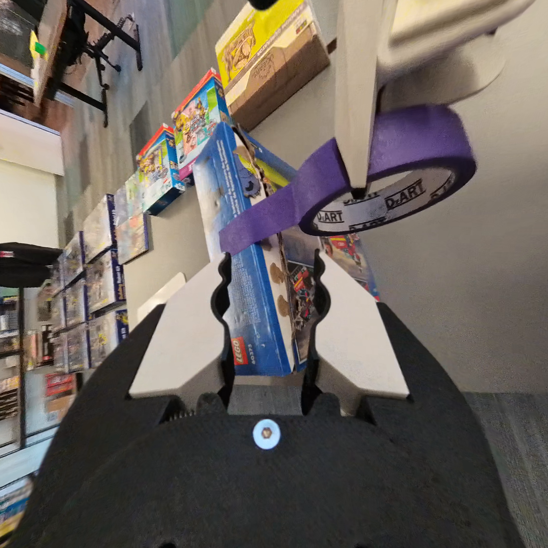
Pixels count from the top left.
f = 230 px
Question: So how far away from us is the spot at pixel (524, 396) in this picture?
Answer: 78 centimetres

Question: whats closer to the camera the spot at pixel (123, 393) or the spot at pixel (497, 46)
Answer: The spot at pixel (123, 393)

Question: How far does the spot at pixel (340, 302) lie from the point of view of this shot?
Answer: 9 centimetres

Question: is the spot at pixel (393, 237) more distant from the lens than the spot at pixel (153, 46)
True or false?
Answer: False

Question: Find the depth of the spot at pixel (313, 124).
Answer: 43 centimetres

Question: Any idea how far the spot at pixel (524, 396) is from the spot at pixel (340, 302)?
Answer: 114 centimetres

